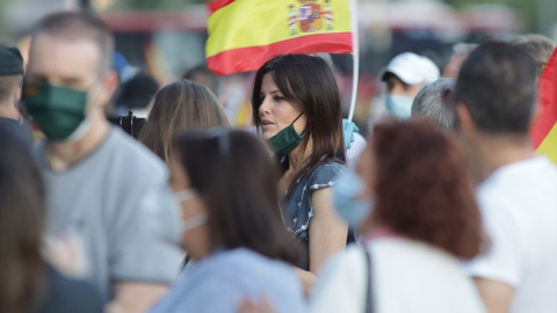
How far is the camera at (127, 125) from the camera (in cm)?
1056.2
